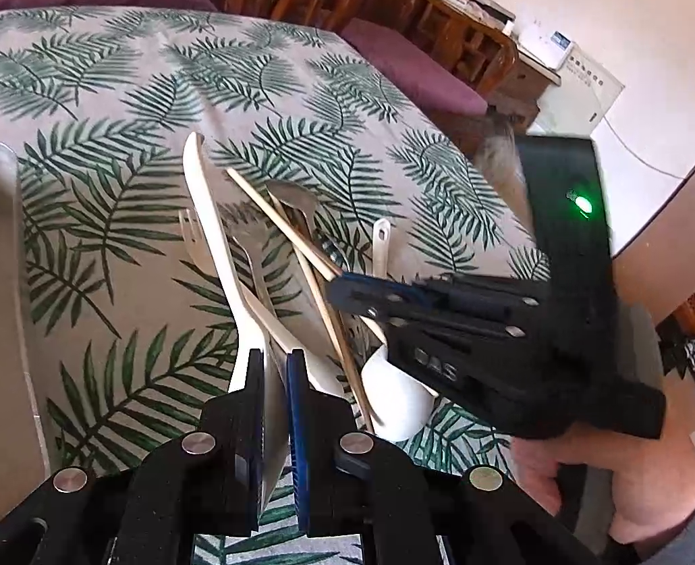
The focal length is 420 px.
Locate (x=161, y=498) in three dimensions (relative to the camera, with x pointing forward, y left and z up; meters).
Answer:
(0.058, 0.029, -0.037)

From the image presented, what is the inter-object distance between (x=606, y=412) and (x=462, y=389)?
57 millimetres

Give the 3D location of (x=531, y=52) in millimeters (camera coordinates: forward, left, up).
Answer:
(1498, -854, 971)

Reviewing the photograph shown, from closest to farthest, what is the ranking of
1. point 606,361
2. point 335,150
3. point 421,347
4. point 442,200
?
point 606,361, point 421,347, point 335,150, point 442,200

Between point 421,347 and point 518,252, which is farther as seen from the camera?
point 518,252

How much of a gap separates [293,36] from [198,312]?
545 millimetres

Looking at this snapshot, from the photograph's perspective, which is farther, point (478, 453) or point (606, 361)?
point (478, 453)

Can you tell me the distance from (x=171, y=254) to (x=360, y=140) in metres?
0.268

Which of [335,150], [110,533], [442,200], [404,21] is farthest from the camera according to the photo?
[404,21]

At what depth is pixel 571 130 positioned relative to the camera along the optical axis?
1520 millimetres

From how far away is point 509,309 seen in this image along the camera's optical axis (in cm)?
19.8

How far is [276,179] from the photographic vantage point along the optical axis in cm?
33.0

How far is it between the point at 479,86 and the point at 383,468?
1434mm

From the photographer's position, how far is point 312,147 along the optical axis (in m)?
0.386

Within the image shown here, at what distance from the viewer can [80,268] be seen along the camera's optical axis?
0.205 m

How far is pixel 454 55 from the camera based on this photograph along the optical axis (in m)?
1.258

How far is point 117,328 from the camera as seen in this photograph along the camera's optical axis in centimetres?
19.8

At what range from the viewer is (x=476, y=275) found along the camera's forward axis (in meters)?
0.239

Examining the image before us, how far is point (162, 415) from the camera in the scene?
7.25 inches

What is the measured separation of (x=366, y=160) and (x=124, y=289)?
0.921 feet

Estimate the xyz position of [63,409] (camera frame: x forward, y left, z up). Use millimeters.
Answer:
(159, 133, -64)

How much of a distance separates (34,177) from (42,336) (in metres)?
0.126

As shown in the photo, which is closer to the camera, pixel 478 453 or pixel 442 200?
pixel 478 453
